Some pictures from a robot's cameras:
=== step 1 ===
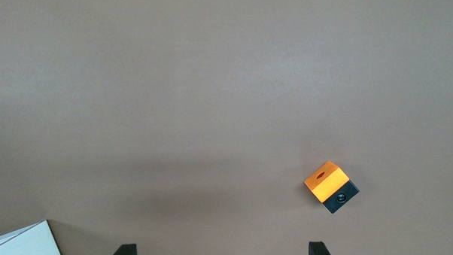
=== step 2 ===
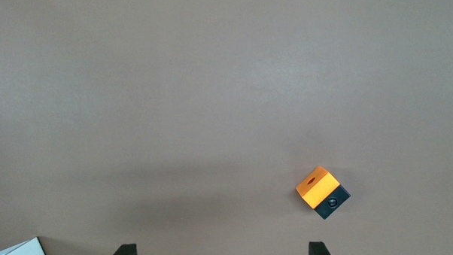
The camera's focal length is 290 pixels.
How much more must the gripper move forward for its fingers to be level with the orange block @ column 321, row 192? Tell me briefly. 0.387 m from the fingertips.
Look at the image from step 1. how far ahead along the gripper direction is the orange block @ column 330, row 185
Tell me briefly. It's 0.394 m.
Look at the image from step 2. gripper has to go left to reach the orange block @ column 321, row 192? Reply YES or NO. NO.
